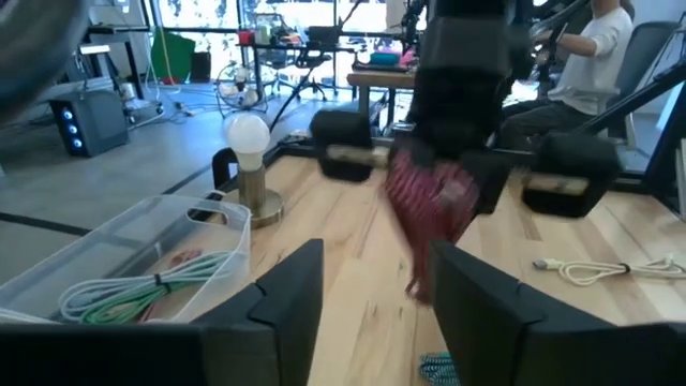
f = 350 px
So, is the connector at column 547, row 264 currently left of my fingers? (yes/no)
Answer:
No.
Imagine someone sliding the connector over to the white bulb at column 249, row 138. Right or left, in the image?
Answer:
Left.
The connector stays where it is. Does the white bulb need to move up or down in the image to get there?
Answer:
Down.
